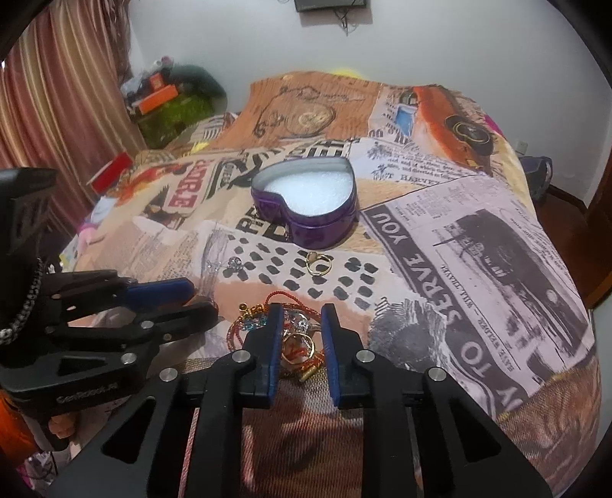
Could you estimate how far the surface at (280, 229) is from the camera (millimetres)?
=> Roughly 215 millimetres.
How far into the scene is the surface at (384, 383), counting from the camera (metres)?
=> Roughly 0.062 metres.
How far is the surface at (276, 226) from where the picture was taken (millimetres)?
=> Roughly 218 millimetres.
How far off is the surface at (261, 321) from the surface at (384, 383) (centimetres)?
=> Roughly 9.5 centimetres.
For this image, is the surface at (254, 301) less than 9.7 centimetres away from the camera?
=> No.
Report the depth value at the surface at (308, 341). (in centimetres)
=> Roughly 13.3 centimetres.
